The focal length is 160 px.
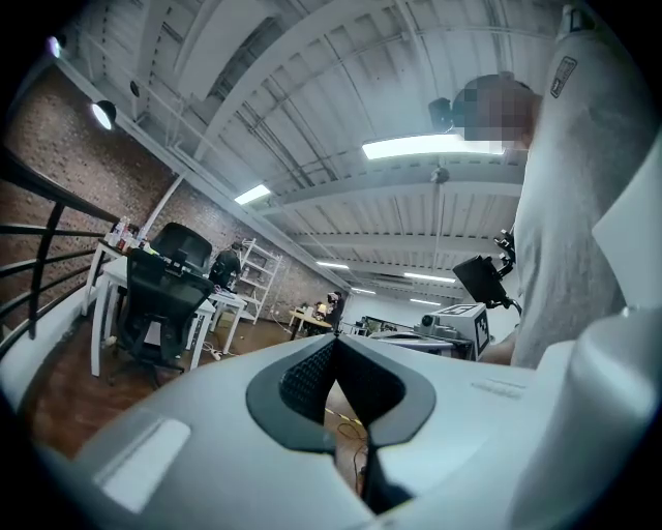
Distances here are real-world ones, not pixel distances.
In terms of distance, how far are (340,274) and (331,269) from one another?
0.394 metres

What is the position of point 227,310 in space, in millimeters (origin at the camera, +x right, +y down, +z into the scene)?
(-2159, 993, 2768)

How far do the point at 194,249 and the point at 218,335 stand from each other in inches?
86.72

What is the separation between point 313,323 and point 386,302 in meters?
2.903

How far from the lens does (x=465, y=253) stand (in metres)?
2.492

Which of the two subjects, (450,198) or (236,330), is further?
(236,330)

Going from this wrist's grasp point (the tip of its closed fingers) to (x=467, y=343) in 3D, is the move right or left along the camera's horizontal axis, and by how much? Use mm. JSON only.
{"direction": "right", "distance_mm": 149}

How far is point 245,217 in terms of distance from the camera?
150.57 inches

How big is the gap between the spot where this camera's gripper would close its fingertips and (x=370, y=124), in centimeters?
212.9

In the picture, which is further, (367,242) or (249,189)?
(367,242)

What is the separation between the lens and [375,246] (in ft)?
11.695

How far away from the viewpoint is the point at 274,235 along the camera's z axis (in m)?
4.649

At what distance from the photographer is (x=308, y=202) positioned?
2778mm

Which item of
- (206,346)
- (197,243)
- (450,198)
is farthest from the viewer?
(450,198)

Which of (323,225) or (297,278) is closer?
(323,225)

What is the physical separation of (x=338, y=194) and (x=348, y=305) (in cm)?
418.7

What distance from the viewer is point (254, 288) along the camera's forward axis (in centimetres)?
436.4

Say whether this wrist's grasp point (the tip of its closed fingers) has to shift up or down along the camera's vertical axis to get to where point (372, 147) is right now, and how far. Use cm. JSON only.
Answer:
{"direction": "up", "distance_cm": 105.3}

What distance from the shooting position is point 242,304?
1.852 meters

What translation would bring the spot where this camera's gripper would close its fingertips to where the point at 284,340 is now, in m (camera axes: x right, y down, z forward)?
(-1.175, 1.869, 3.389)

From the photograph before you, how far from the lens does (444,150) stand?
950mm

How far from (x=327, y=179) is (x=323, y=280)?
4.669 metres

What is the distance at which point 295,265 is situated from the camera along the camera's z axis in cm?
566.1

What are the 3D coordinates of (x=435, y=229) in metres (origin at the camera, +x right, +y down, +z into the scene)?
(1.997, -0.625, 2.677)

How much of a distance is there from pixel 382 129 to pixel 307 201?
171.6 centimetres

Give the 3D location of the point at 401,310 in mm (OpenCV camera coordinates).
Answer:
(2223, 1564, 4676)

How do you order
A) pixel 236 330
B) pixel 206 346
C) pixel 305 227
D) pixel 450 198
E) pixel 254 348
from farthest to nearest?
pixel 305 227 → pixel 236 330 → pixel 254 348 → pixel 450 198 → pixel 206 346
